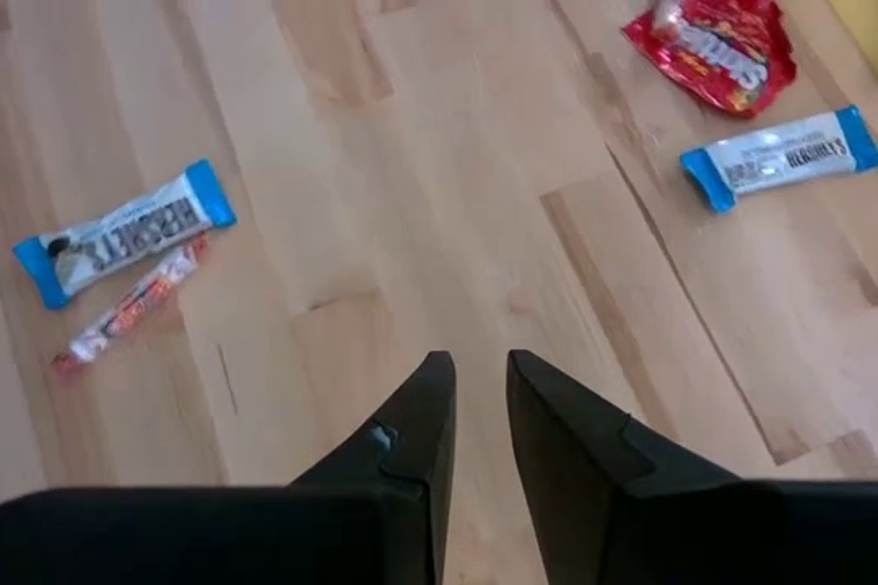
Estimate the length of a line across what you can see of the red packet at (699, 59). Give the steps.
Real span ≈ 7.0 cm
Endpoints: (649, 59), (792, 59)
Apparent span = 792 - 649 = 143 px
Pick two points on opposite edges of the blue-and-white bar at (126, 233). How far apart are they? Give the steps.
Real span ≈ 9.3 cm
Endpoints: (31, 279), (221, 189)
Apparent span = √((221 - 31)² + (279 - 189)²) = 210 px
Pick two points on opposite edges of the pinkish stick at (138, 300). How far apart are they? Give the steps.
Real span ≈ 8.3 cm
Endpoints: (63, 371), (206, 238)
Apparent span = √((206 - 63)² + (371 - 238)²) = 195 px
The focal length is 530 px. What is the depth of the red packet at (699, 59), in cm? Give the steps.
Distance = focal length · real span / apparent span = 530 · 7.0 / 143 = 25.9 cm
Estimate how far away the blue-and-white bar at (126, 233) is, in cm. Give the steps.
Distance = focal length · real span / apparent span = 530 · 9.3 / 210 = 23.5 cm
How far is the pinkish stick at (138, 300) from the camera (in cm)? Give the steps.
Distance = focal length · real span / apparent span = 530 · 8.3 / 195 = 22.6 cm
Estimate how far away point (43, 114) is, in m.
0.268
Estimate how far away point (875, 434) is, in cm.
23.1
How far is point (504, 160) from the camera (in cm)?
26.4
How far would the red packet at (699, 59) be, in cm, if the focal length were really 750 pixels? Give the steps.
Distance = focal length · real span / apparent span = 750 · 7.0 / 143 = 36.7 cm
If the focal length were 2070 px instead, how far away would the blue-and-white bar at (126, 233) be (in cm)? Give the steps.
Distance = focal length · real span / apparent span = 2070 · 9.3 / 210 = 91.7 cm
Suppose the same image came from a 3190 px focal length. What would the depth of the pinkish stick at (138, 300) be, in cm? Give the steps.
Distance = focal length · real span / apparent span = 3190 · 8.3 / 195 = 135.8 cm
